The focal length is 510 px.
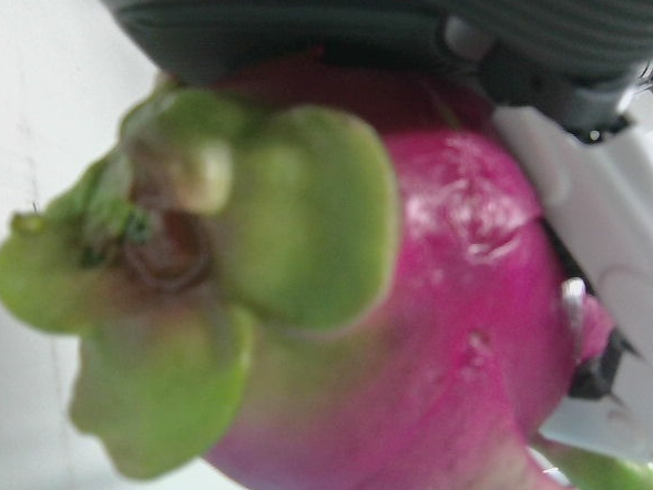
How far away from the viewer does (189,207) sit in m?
0.07

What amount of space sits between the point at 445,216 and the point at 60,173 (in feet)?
1.25

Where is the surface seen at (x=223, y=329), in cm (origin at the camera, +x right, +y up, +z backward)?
(-1.6, -1.3, -7.8)

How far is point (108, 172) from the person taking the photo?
8.3 centimetres

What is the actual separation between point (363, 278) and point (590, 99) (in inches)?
1.69

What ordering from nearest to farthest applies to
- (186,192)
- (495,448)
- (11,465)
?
(186,192)
(495,448)
(11,465)

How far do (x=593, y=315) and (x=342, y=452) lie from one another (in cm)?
6.1

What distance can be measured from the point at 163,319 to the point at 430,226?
1.74 inches

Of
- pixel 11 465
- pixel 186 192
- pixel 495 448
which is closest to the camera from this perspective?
pixel 186 192

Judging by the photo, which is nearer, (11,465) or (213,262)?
(213,262)

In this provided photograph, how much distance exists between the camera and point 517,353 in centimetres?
9.1

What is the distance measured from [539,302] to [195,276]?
60 mm

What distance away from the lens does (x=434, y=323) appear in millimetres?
80

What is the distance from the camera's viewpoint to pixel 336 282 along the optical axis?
7.4 cm

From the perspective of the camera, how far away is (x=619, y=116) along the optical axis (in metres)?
0.08

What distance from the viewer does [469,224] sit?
8.1 centimetres

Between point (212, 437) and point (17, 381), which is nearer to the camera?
point (212, 437)

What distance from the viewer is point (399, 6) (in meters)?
0.07

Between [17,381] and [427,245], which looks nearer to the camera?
[427,245]

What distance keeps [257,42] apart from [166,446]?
66mm

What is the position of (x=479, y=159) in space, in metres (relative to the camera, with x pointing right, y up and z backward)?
(0.025, 0.014, -0.085)

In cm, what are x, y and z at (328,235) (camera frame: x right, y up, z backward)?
(0.0, 0.1, -7.4)

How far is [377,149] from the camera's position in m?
0.07
